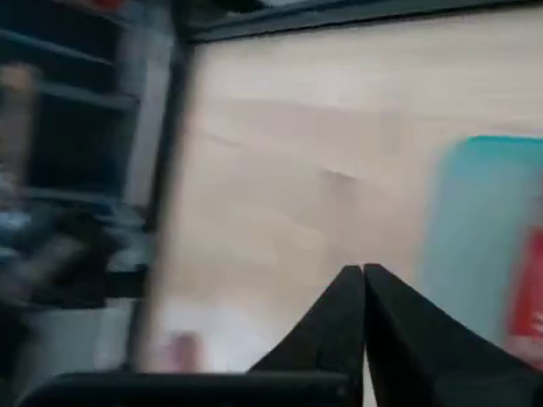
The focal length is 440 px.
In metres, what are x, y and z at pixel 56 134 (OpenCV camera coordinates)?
(-1.470, -0.477, 3.178)

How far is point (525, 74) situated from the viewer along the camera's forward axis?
0.212 meters

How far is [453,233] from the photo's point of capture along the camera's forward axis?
9.44 inches

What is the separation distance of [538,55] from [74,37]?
362.7 cm

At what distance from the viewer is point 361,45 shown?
0.323 meters

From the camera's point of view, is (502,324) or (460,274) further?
(460,274)

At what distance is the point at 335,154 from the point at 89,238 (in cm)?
18.1

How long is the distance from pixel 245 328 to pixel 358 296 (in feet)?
1.181

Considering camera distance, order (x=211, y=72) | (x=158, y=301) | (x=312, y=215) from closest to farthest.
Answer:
(x=312, y=215), (x=211, y=72), (x=158, y=301)

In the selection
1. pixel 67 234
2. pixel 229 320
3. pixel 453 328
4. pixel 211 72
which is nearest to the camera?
pixel 453 328

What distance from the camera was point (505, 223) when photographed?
8.43 inches

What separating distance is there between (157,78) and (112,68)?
9.850 feet

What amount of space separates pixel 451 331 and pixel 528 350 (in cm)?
16.1

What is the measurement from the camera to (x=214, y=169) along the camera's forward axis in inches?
20.62

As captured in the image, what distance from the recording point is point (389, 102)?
0.293 meters

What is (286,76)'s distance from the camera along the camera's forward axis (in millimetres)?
409

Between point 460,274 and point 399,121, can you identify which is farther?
point 399,121

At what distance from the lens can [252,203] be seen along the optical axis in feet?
1.443

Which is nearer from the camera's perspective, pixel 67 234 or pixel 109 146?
pixel 67 234

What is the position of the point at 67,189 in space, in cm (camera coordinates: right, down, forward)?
(-140.8, -9.4, 320.1)

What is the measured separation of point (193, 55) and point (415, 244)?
0.469m

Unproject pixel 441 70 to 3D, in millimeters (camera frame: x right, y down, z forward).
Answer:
(104, -81, 258)

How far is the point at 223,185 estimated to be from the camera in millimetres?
498
